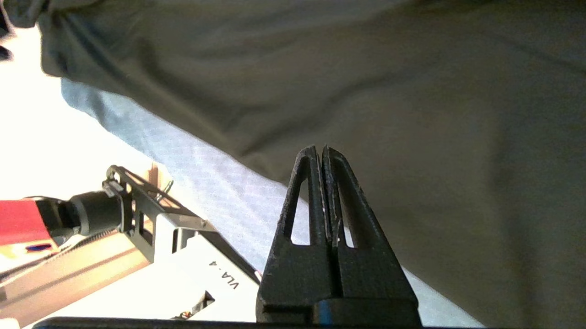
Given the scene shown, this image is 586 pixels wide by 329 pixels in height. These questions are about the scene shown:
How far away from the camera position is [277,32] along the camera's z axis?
0.540ft

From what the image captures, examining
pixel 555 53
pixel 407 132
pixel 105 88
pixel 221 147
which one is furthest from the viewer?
pixel 105 88

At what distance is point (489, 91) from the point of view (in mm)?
112

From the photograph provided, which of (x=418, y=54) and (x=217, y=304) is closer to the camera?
(x=418, y=54)

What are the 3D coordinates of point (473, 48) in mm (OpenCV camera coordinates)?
(70, -44, 113)

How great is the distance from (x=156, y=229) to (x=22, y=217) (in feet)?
0.646

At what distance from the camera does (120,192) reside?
1.835 feet

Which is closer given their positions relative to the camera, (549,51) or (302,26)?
(549,51)

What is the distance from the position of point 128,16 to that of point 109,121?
14.0 centimetres

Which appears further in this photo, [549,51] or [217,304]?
[217,304]

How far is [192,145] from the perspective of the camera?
0.812 feet

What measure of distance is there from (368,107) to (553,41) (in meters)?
0.070

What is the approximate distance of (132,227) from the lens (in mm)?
585

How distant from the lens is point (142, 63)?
0.819 feet

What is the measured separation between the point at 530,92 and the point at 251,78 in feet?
0.461

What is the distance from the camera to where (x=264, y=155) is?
0.187 metres

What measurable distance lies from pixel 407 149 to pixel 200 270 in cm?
36.6

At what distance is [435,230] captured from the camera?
138 millimetres

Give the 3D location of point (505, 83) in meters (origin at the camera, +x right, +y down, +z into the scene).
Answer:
(0.078, -0.029, 0.108)

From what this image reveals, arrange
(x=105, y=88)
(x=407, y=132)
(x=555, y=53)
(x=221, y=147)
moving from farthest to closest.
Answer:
(x=105, y=88)
(x=221, y=147)
(x=407, y=132)
(x=555, y=53)

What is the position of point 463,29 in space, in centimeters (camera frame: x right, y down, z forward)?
(6.6, -5.2, 11.3)

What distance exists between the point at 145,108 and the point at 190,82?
0.275 ft

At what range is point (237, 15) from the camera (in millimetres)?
179
